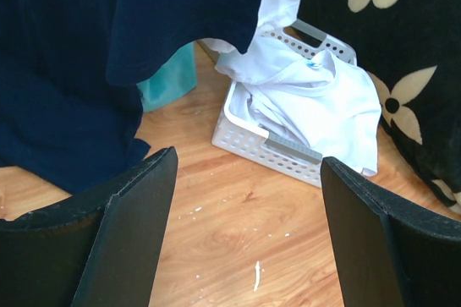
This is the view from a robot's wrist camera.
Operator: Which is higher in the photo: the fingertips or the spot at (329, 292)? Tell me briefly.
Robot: The fingertips are higher in the photo.
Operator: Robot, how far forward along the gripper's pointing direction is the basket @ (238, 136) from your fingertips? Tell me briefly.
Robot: About 183 mm.
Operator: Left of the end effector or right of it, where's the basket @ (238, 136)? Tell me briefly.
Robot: Going by the photo, left.
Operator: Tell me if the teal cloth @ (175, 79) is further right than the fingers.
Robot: no
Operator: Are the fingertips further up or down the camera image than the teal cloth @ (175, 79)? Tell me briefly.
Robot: The fingertips are further down in the camera image.
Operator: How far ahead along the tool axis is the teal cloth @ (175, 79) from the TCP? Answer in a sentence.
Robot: That'd be 286 mm.
